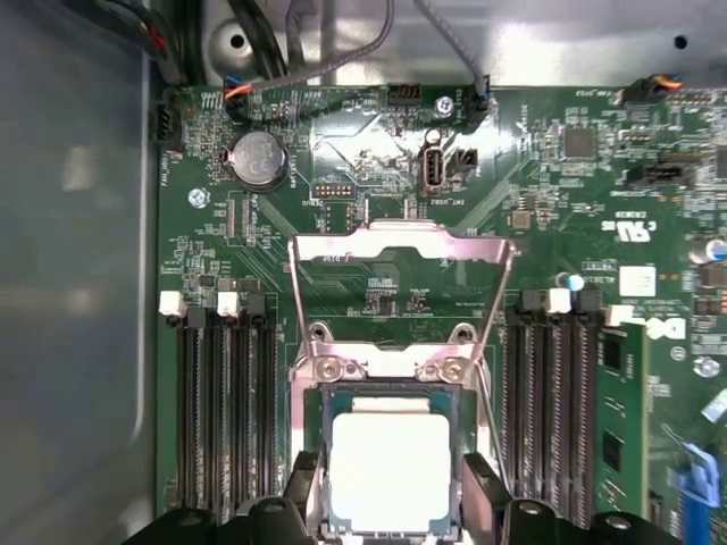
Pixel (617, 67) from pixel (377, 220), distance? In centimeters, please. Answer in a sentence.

I get 12.1cm.

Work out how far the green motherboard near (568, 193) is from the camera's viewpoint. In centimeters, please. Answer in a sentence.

I'd say 17.1cm.

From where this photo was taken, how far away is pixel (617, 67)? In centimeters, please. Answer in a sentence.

I'd say 18.5cm.

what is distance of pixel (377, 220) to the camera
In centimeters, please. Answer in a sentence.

I'd say 17.0cm.

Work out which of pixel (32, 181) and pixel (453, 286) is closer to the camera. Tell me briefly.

Looks like pixel (32, 181).

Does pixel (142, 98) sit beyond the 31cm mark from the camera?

No

